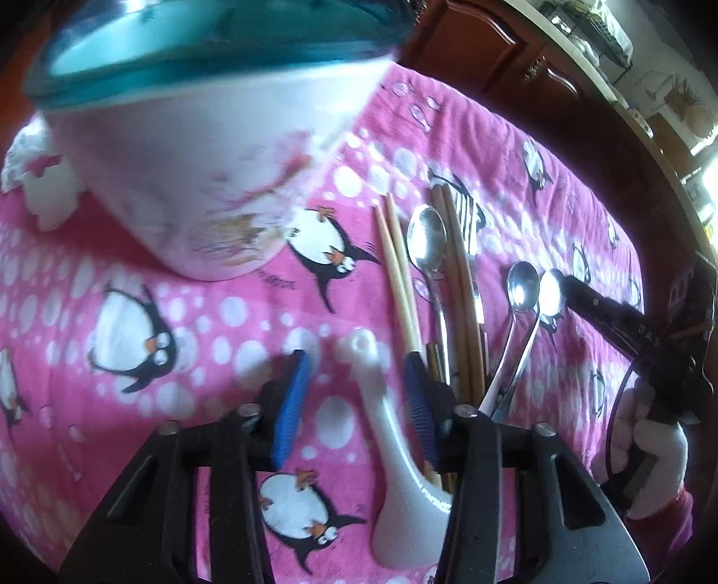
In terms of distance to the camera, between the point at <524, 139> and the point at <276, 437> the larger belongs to the point at <524, 139>.
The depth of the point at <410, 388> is 11 cm.
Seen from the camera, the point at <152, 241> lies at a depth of 8 cm.
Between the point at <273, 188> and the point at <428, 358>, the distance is 12 cm.
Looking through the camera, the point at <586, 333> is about 21 cm away.
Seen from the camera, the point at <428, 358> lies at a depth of 14 cm.
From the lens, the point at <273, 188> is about 7 cm away.
